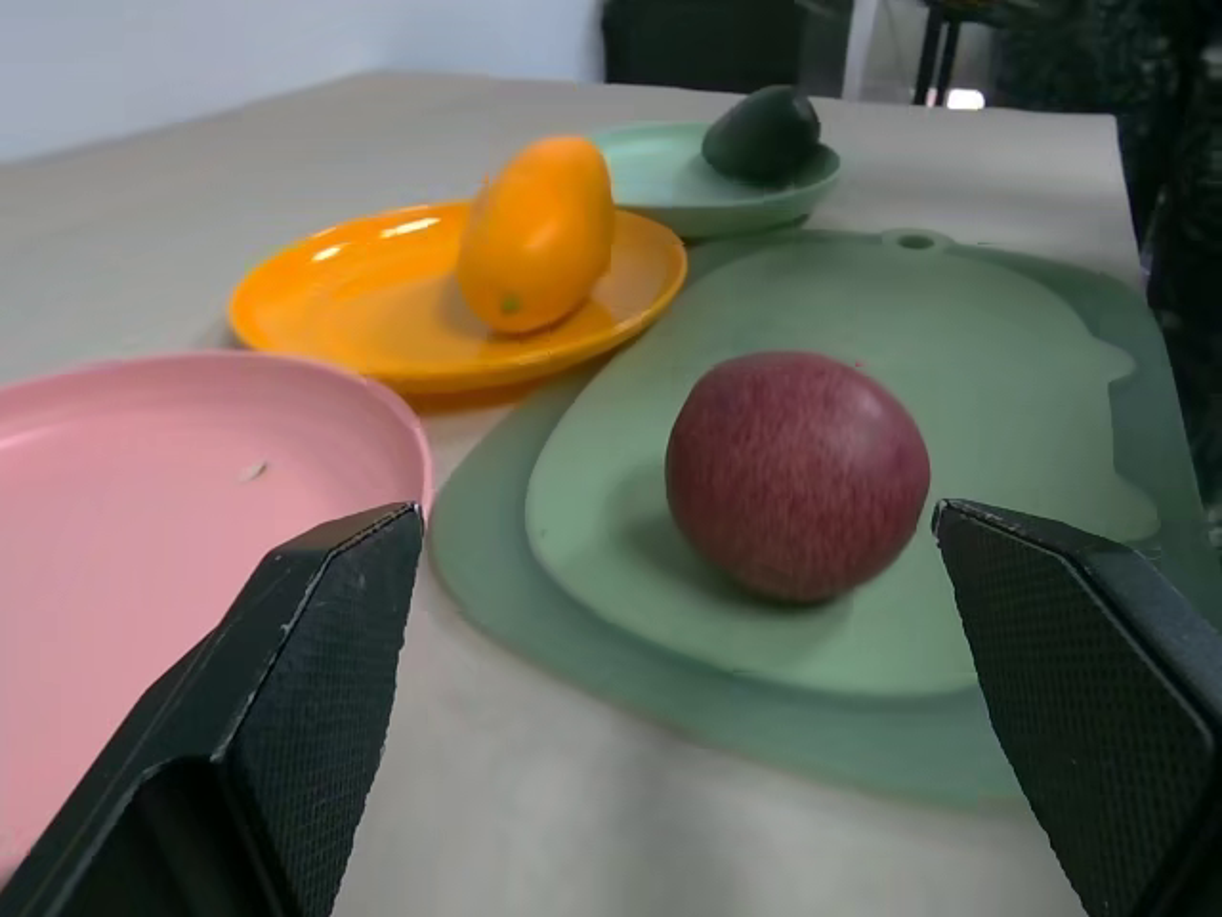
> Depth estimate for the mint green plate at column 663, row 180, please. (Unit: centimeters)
Roughly 48.3 centimeters.
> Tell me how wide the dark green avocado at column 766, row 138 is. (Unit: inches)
About 2.5 inches across.
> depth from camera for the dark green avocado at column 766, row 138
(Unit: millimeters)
About 448 millimeters from the camera.
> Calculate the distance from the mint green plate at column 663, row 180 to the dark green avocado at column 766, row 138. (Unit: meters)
It's about 0.070 meters.
